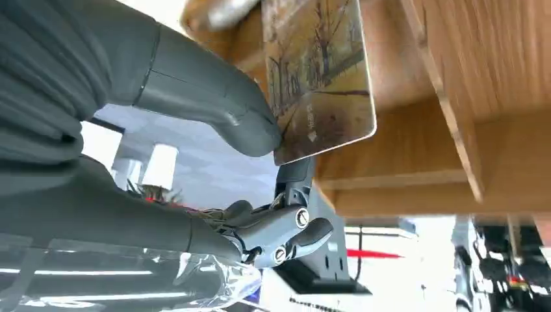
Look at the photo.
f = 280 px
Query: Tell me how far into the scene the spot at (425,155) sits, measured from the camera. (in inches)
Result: around 7.6 inches
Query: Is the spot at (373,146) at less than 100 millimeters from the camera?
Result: no
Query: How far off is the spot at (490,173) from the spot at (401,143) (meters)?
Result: around 0.058 meters
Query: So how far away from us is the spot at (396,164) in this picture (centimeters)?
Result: around 20.3 centimeters
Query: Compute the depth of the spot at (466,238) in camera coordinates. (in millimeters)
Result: around 2942 millimeters
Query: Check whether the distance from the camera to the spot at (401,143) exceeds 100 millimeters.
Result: yes
